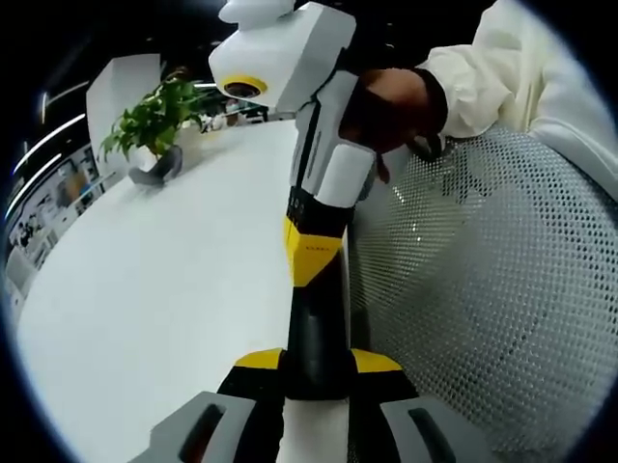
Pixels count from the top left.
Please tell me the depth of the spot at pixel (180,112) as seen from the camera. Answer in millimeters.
379
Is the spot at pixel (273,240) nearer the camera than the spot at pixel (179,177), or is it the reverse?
spot at pixel (273,240)
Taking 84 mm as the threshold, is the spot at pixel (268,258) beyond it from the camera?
yep
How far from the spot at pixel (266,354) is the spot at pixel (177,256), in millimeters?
187
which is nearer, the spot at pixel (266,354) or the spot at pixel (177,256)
spot at pixel (266,354)
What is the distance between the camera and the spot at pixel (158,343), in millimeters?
119
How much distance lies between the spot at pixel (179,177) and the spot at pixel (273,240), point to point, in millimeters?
433
